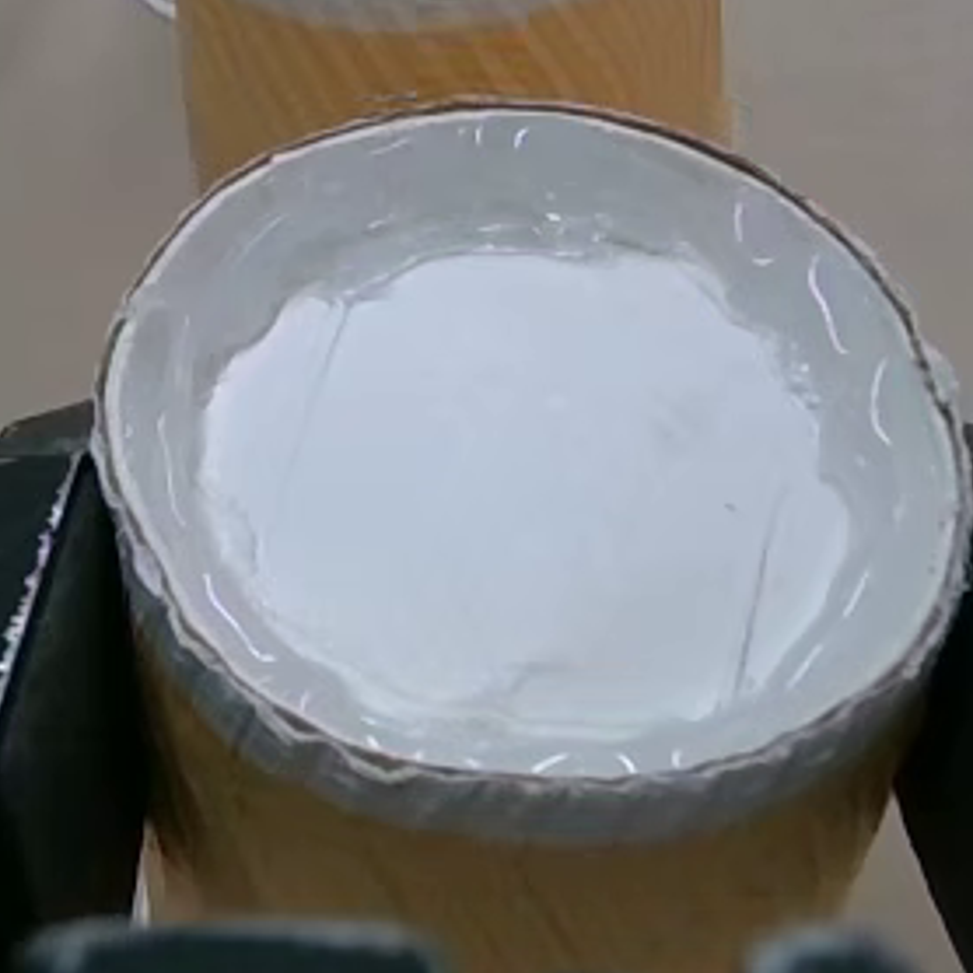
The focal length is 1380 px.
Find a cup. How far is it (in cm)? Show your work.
Position in the image: (537, 467)
Edge pixels: (100, 422), (914, 702)
Size in the image = √((914 - 100)² + (702 - 422)²) = 861 px
True size ≈ 4.8 cm
Distance from the camera = focal length × true size / size in the image = 1380 × 4.8 / 861 = 7.7 cm
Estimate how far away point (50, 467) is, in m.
0.085
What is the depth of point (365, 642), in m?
0.074
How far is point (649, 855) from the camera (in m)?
0.070
